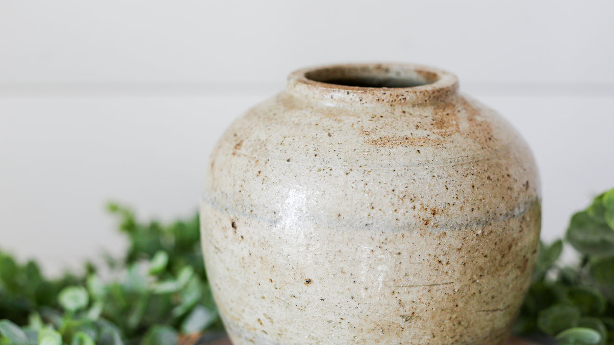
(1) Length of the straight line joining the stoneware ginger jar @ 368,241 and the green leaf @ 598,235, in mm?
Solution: roughly 159 millimetres
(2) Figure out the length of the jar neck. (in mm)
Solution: My estimate is 83 millimetres.
